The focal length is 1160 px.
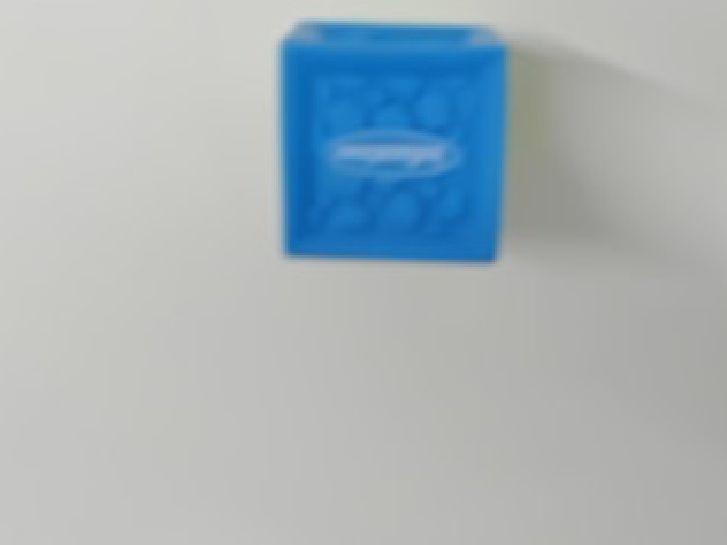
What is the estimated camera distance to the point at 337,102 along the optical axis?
273 millimetres

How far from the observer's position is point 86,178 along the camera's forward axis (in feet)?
1.265

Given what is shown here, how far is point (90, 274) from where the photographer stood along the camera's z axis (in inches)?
15.56

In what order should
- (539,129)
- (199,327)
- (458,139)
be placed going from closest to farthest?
(458,139), (539,129), (199,327)

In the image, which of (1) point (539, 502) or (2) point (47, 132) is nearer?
(2) point (47, 132)

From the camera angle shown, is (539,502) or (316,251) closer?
(316,251)

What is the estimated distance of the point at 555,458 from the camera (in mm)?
409

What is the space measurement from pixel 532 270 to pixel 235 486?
13.0 cm

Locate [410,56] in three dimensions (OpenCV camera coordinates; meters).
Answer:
(0.011, -0.050, 0.270)

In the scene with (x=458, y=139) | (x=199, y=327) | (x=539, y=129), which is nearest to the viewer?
(x=458, y=139)

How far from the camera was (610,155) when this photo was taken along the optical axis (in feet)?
1.231

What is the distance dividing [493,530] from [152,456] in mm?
124

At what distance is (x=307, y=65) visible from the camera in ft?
0.886

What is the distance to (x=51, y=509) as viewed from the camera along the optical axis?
1.384ft

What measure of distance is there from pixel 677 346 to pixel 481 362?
67 mm

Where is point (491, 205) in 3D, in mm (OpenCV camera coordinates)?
(31, -16, 280)

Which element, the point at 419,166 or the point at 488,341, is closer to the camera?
the point at 419,166

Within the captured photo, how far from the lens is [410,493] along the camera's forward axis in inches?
16.33

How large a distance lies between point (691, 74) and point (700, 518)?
15.9 cm

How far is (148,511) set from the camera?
0.421 m

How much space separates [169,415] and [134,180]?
0.084m

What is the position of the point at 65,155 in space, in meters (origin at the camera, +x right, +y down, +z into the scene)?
(-0.097, -0.038, 0.384)

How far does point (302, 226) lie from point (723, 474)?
0.679 feet
